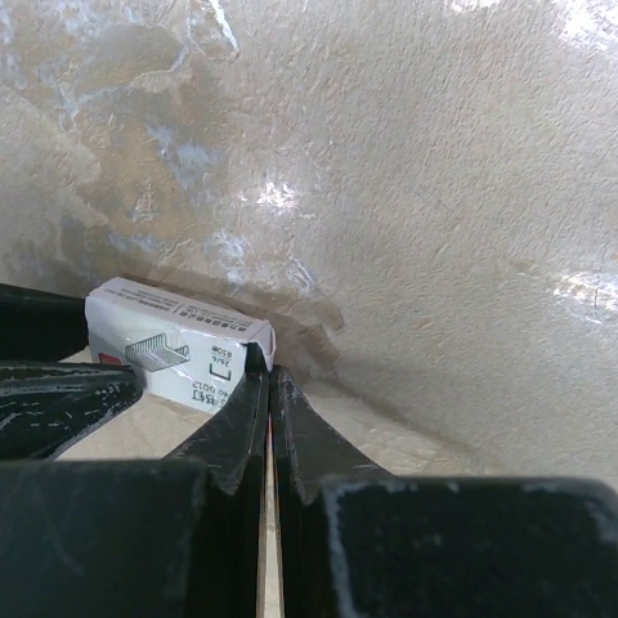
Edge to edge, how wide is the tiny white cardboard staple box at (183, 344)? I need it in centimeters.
3.2 centimeters
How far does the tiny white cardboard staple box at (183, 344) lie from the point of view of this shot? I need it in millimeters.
146 millimeters
